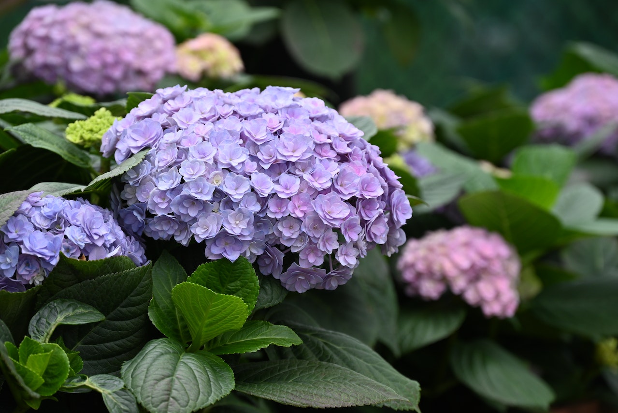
### What's the depth to the flower cluster dome near (259, 182)?
60.7 cm.

### What is the maximum extent of the flower cluster dome near (259, 182)?
20.1 cm.

### Say the depth of the hydrangea leaf near (310, 384).
60.3 cm.

